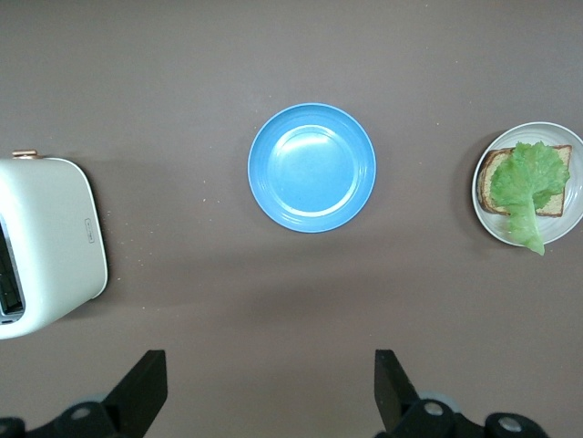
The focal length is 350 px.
Input: Which direction in the picture, right or left, would the toaster travel if it were pushed directly toward the gripper?
Output: Right.
Input: To grab the toaster, should the gripper move toward the right or left side of the image?
Output: Left.
